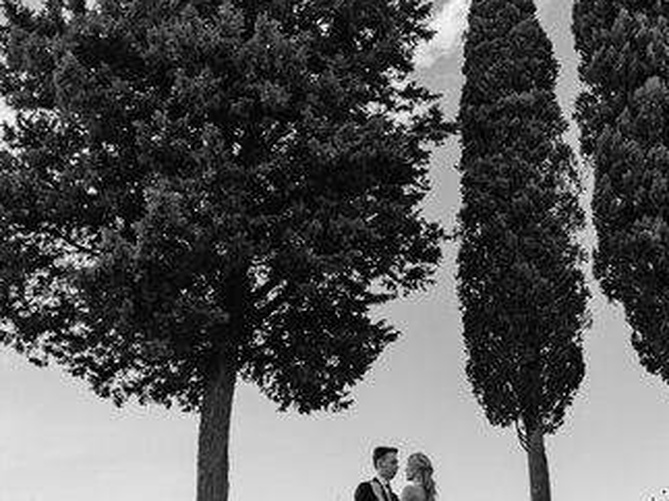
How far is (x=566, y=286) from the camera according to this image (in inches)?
703

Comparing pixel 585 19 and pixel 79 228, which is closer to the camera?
pixel 79 228

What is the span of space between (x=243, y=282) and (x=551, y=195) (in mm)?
7110

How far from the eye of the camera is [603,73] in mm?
17773

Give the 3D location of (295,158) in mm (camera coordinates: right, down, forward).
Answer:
(-588, -1383, 13845)

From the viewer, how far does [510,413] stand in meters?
17.7

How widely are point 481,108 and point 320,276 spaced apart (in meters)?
7.16

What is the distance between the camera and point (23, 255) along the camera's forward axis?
13.8 metres

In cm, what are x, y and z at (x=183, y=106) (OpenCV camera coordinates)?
(-226, -216, 1384)

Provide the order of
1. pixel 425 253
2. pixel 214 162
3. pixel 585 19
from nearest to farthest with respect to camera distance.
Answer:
pixel 214 162 → pixel 425 253 → pixel 585 19

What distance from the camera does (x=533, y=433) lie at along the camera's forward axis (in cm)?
1748

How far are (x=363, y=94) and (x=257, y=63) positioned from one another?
2.05 meters

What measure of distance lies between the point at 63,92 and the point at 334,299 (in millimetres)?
5176

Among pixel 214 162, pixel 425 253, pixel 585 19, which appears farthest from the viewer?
pixel 585 19

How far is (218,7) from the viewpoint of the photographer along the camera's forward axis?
15037 mm

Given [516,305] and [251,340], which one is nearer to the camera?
[251,340]

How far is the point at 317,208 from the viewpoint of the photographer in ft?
45.6

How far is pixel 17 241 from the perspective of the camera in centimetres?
1392

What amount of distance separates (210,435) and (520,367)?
6.50 metres

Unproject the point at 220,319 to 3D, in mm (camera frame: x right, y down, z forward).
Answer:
(-1572, 948, 12959)

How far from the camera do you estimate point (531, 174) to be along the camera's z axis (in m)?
18.5

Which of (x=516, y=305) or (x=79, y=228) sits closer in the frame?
(x=79, y=228)

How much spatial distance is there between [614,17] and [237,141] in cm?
852
